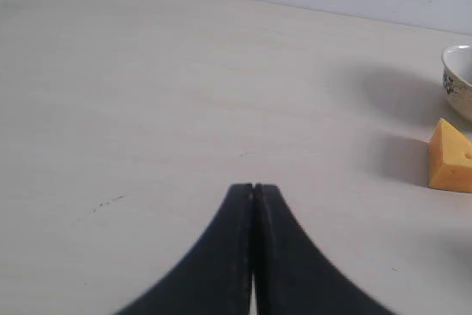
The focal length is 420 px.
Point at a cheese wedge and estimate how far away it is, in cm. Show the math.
Pixel: (460, 159)
Edges: (432, 188), (471, 143)
Apparent span = sqrt((471 - 432)^2 + (188 - 143)^2) = 60 px
Actual span ≈ 5.0 cm
Depth = focal length * actual span / apparent span = 420 * 5.0 / 60 = 35.0 cm
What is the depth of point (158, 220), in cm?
31.3
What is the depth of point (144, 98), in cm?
43.2
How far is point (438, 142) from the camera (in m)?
0.38
